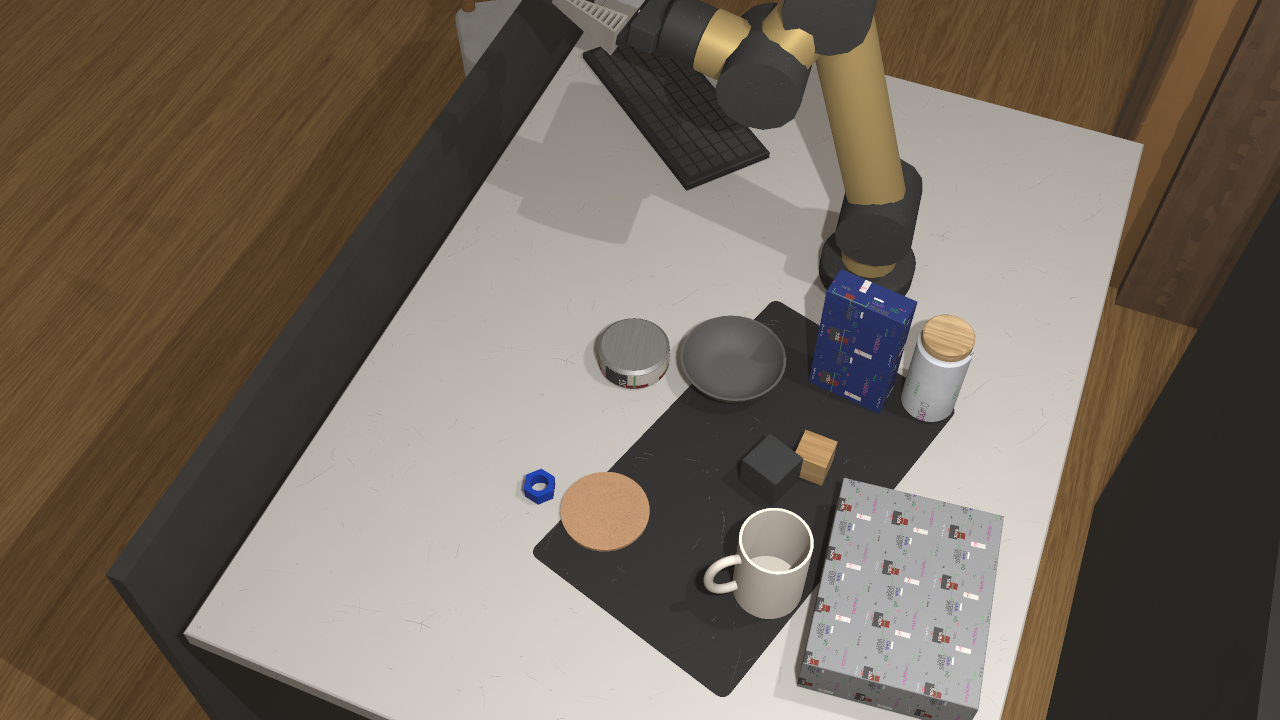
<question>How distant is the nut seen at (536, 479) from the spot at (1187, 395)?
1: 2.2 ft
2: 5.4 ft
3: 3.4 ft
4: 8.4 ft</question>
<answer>3</answer>
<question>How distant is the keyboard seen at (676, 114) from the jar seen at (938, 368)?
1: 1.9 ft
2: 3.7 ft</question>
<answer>1</answer>
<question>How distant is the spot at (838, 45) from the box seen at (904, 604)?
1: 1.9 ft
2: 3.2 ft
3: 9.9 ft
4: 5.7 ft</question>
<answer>1</answer>
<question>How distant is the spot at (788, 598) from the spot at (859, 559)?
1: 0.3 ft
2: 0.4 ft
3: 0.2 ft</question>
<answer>1</answer>
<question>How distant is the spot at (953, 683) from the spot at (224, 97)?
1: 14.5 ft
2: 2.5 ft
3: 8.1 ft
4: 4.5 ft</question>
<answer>3</answer>
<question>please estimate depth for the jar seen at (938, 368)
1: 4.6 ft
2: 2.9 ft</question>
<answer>1</answer>
